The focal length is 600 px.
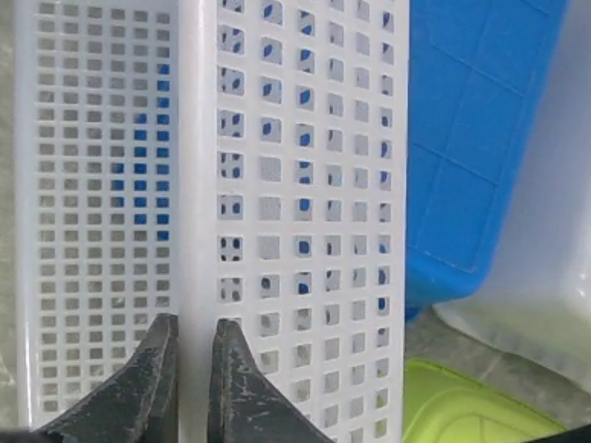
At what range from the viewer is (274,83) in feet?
0.557

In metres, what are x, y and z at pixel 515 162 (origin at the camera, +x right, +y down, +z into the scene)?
(0.171, -0.045, 0.492)

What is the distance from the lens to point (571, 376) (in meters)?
0.660

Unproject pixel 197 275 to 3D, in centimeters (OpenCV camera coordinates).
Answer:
(-2.4, 1.3, 14.5)

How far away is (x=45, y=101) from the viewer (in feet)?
0.949

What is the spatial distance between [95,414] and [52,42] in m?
0.260

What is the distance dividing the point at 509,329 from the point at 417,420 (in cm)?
15.3

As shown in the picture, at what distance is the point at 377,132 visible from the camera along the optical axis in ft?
0.677

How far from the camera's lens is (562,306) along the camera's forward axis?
0.498 metres

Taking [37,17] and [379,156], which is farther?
[37,17]

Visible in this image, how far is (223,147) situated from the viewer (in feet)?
0.500

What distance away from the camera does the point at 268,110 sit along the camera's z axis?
0.166 m

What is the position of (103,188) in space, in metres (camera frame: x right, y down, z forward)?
(-0.098, -0.017, 0.297)

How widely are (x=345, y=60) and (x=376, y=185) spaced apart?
0.140ft

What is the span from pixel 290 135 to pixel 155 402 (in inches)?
4.04

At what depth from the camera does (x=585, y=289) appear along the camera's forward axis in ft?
1.600

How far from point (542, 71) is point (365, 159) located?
369mm

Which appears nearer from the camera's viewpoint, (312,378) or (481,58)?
(312,378)

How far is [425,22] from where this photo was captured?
0.468 metres

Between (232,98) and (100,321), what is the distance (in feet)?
0.593

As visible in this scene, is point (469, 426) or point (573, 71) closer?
point (469, 426)

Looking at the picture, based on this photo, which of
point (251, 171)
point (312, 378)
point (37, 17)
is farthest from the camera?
point (37, 17)

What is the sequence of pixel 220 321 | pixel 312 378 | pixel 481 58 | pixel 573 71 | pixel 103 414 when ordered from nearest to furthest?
pixel 103 414 → pixel 220 321 → pixel 312 378 → pixel 481 58 → pixel 573 71
